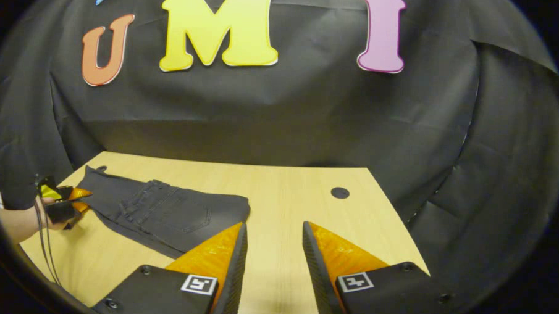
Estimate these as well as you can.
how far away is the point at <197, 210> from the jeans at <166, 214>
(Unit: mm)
Straight line: 85 mm.
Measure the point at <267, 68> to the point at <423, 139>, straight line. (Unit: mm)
They're about 591 mm apart.
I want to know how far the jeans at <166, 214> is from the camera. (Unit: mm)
The depth is 419 mm.
